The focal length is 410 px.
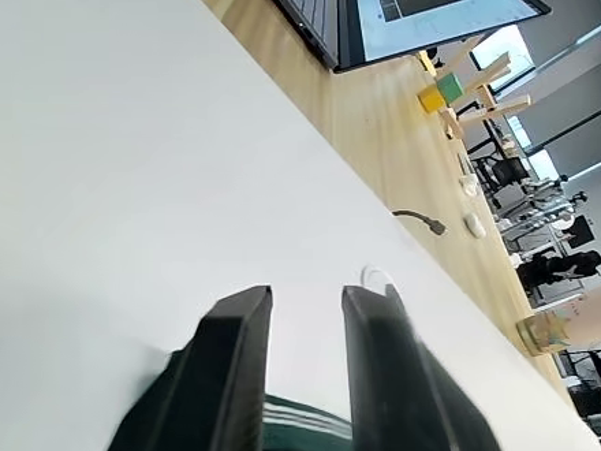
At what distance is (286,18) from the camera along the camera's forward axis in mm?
478

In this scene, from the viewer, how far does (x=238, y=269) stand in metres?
0.195

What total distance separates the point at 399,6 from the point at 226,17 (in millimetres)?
355

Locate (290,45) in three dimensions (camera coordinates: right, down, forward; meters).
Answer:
(-0.011, -0.186, 0.445)

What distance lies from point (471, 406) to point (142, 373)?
10.7 centimetres

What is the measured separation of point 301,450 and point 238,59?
258 mm

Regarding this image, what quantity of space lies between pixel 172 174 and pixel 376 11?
54.5 centimetres

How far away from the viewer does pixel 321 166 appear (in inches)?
13.26

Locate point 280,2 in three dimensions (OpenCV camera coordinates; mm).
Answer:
(-22, -246, 478)

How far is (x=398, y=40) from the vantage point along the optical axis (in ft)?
1.723

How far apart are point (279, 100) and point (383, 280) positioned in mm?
162

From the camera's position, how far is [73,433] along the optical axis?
0.353 feet

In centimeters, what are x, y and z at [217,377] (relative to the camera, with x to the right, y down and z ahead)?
(-1.3, 2.4, 6.2)

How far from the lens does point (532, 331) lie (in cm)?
67.0

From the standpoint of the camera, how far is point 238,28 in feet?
1.190

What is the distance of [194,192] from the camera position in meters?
0.197

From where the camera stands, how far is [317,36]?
1.629 feet
